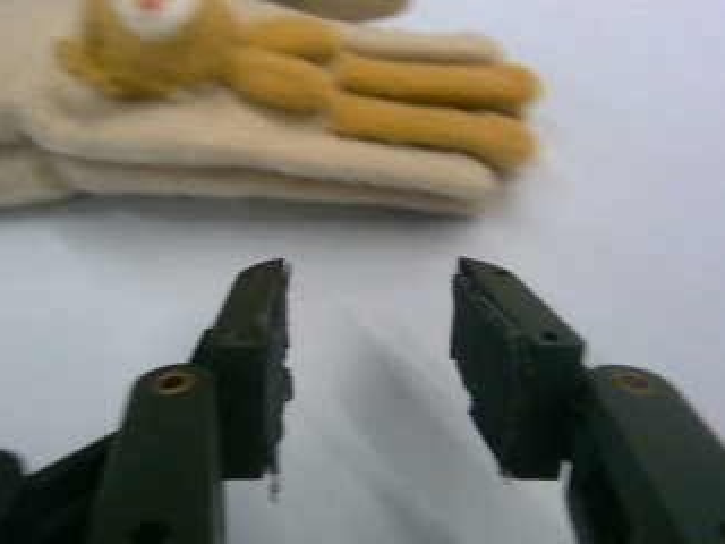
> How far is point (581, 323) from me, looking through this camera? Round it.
Approximately 15 centimeters.
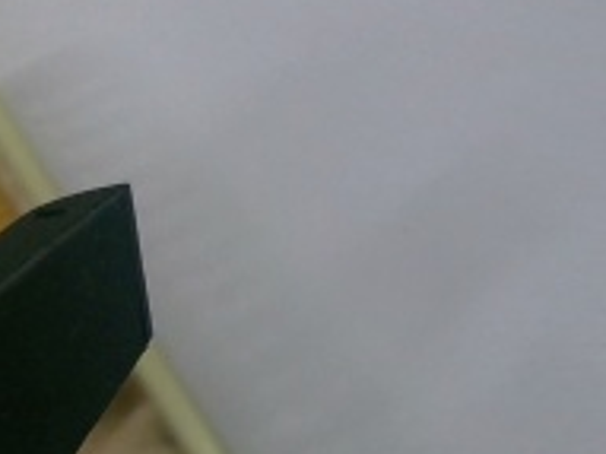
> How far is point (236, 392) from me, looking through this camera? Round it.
Approximately 23 centimeters.
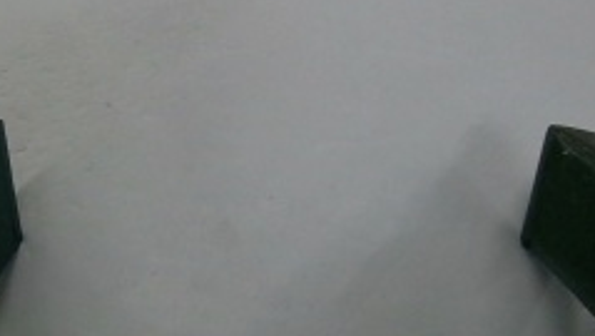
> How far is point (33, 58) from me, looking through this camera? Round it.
Approximately 11 centimeters.
